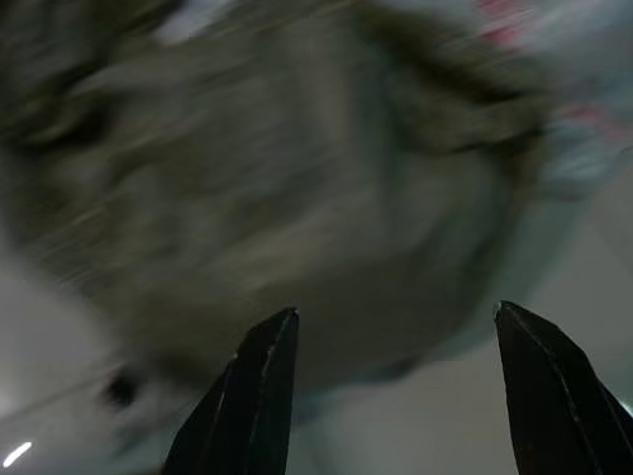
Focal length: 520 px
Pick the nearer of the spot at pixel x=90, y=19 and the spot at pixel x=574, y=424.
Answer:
spot at pixel x=574, y=424
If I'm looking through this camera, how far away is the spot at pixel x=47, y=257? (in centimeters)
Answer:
49.5
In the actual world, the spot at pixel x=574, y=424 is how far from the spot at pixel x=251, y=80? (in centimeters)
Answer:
41.7
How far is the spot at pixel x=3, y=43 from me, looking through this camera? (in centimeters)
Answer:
49.0
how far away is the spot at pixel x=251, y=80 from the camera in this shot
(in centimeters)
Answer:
44.7
